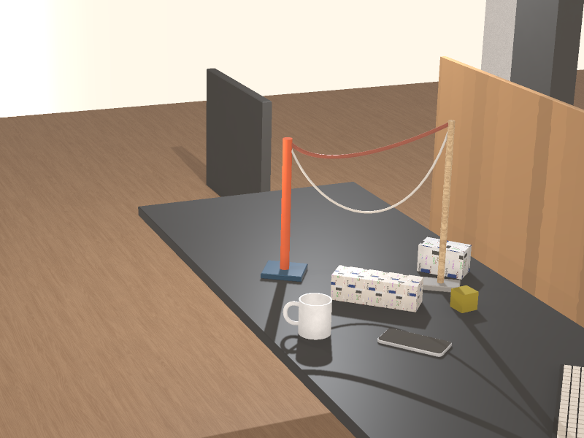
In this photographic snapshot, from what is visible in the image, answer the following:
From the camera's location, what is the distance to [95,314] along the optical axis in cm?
452.4

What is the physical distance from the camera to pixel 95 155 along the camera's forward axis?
6.426 metres

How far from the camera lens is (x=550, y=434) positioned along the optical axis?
2.451 meters

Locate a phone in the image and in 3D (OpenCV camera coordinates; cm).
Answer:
[415,342], at (28.0, 28.1, 282.1)

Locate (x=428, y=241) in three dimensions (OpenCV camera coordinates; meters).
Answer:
(0.357, 0.060, 3.254)

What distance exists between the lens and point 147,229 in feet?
17.699

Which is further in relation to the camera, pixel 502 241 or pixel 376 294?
pixel 502 241

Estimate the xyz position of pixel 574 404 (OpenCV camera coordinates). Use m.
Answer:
(0.578, 0.379, 2.539)

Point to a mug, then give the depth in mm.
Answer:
[312,315], 2823 mm

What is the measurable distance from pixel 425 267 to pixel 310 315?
1.735 ft

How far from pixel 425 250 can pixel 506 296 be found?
25.2cm

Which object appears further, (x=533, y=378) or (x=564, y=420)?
(x=533, y=378)

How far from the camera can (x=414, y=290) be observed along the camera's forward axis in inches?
117.59

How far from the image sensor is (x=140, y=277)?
4879 mm

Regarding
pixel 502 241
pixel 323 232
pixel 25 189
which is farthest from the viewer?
pixel 25 189

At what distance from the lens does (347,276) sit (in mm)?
3035

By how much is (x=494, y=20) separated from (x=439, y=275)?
3.281 m

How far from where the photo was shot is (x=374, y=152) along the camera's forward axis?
306.6 centimetres

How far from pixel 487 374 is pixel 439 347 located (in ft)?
0.483
